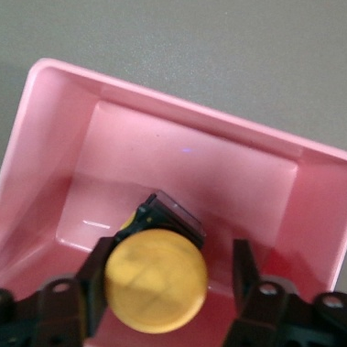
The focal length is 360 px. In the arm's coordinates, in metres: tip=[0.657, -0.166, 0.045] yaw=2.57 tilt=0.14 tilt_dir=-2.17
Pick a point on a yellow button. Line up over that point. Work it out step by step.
Yellow button: pixel (157, 277)
Spot straight below the gripper: (176, 258)
Gap right in the image: about -0.005 m
Gap up in the image: about 0.003 m
Image right, in the arm's axes = (cos(yaw), sin(yaw)) = (cos(2.57), sin(2.57)) = (-0.841, 0.541)
Image up, in the arm's axes = (-sin(yaw), cos(yaw)) = (-0.541, -0.841)
Move = gap right * image right + gap up * image up = -0.005 * (-0.841, 0.541) + 0.003 * (-0.541, -0.841) = (0.003, -0.005) m
New position = tip + move = (0.657, -0.166) + (0.003, -0.005) = (0.660, -0.171) m
Distance to move = sqrt(0.003^2 + (-0.005)^2) = 0.006 m
Lined up before moving (within 0.02 m)? 0.006 < 0.02, so yes
